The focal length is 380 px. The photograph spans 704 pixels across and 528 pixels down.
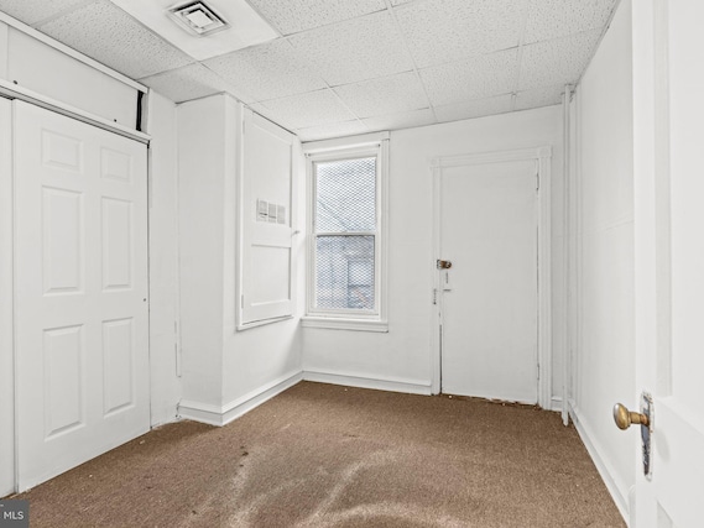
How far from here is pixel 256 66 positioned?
2.57 metres

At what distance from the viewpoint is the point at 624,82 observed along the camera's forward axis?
1.95 meters

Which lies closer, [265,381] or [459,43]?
[459,43]

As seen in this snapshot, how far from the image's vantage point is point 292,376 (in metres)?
3.94

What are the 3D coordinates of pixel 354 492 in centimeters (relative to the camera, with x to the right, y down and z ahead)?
(1, 122, 206)

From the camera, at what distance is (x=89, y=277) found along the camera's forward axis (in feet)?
7.85

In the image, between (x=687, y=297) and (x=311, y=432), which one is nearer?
(x=687, y=297)

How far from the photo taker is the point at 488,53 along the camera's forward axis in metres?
2.48

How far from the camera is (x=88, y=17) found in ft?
6.63

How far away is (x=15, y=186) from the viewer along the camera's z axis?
2013mm

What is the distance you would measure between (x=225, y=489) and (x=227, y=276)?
148cm

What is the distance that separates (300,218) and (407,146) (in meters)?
1.31

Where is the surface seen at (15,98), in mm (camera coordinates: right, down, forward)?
(-1828, -900, 2024)

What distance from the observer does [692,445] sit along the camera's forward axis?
0.65 meters

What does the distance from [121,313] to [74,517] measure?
1.21 m

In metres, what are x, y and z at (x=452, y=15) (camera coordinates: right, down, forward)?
(0.53, -1.34, 2.09)

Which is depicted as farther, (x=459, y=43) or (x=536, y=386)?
(x=536, y=386)

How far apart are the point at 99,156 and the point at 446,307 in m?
3.02

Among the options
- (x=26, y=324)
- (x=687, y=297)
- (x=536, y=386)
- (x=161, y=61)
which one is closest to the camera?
(x=687, y=297)

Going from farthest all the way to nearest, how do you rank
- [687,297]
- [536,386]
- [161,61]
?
[536,386]
[161,61]
[687,297]

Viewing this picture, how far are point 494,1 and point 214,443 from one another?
10.3 ft

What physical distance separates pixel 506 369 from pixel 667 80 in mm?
3095

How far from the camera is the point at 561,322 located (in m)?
3.22
